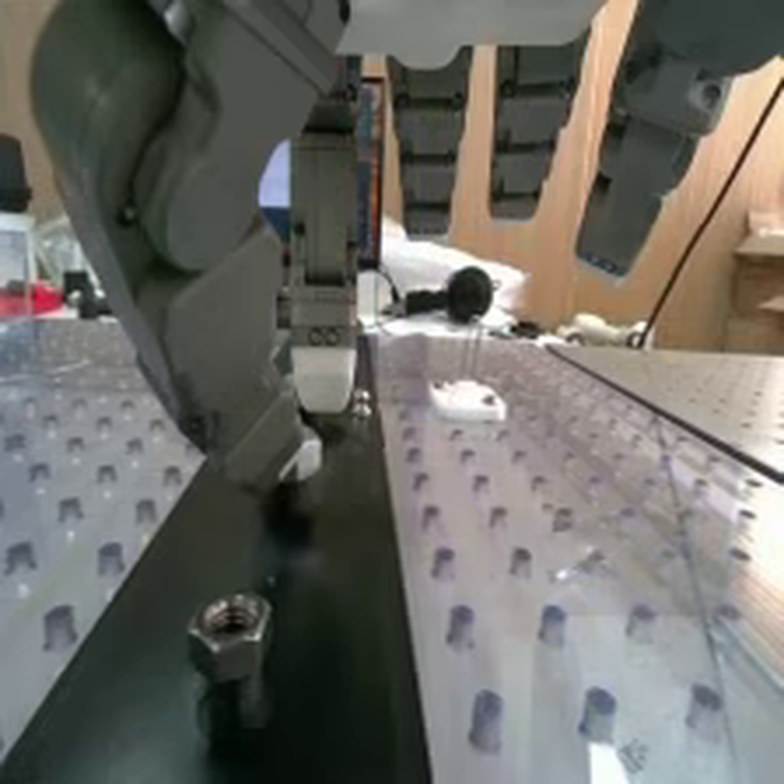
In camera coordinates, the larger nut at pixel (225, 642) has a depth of three inches.
